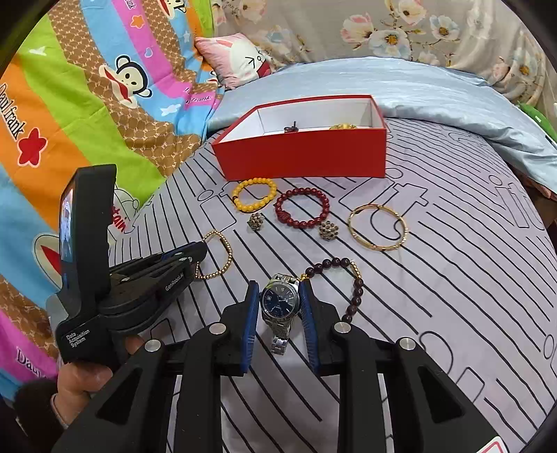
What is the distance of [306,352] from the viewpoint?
0.140 meters

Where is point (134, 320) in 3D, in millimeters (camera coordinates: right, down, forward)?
(-82, 49, 95)

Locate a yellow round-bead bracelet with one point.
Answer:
[255, 199]

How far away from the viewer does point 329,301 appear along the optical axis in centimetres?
16.3

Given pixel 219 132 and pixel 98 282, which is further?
pixel 219 132

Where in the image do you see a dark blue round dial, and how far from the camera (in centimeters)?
[280, 301], 11.4 centimeters

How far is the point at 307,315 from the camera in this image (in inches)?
3.55

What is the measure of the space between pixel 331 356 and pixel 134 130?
0.568 meters

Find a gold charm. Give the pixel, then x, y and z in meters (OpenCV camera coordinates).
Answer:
[343, 289], at (0.052, 0.045, 0.167)

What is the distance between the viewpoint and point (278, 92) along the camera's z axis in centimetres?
52.9

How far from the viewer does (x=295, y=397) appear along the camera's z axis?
118 millimetres

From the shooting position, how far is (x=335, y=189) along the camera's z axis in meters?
0.246

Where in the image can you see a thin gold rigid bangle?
(378, 227)

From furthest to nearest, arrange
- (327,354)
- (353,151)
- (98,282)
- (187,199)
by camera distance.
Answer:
(187,199), (353,151), (98,282), (327,354)

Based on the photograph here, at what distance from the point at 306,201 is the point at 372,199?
0.249 ft

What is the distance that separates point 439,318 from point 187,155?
0.557 m

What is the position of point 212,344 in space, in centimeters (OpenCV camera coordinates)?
(-2.4, 4.0, 6.8)

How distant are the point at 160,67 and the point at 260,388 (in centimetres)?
84.3

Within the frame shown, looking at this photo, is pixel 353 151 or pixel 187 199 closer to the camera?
pixel 353 151

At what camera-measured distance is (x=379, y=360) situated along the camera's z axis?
64mm

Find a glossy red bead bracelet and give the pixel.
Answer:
(301, 207)

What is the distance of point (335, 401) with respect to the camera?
0.358ft
